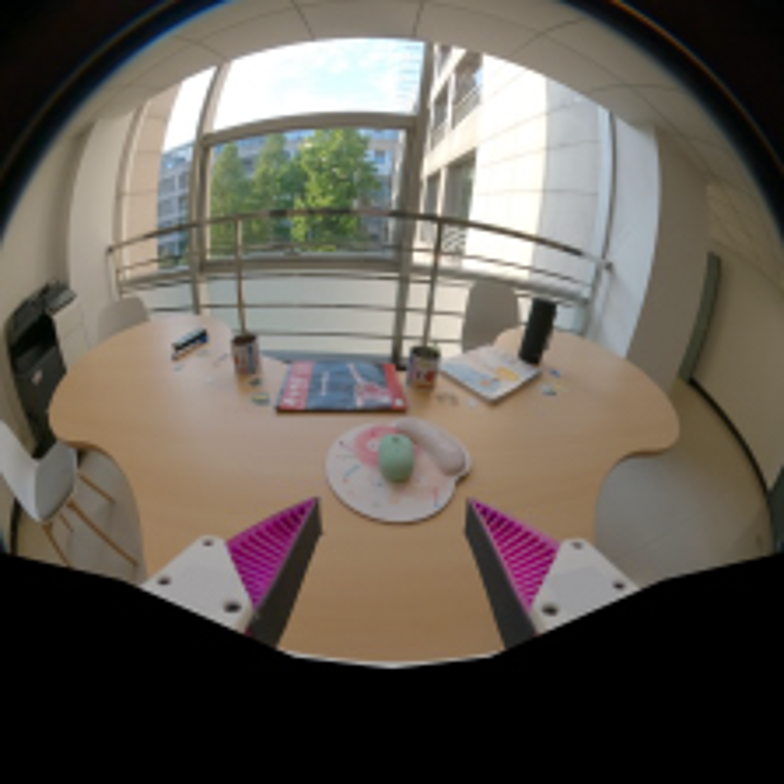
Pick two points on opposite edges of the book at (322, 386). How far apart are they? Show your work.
Real span ≈ 27.8 cm
Edge pixels: (281, 386), (400, 386)
Span in pixels = 400 - 281 = 119 px
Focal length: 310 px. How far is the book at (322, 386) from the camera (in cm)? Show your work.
Depth = focal length × real span / span in pixels = 310 × 27.8 / 119 = 72.4 cm
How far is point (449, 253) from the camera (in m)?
1.813
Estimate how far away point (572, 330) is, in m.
2.247
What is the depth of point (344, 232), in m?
1.790
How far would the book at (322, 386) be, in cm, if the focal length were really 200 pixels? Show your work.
Depth = focal length × real span / span in pixels = 200 × 27.8 / 119 = 46.7 cm
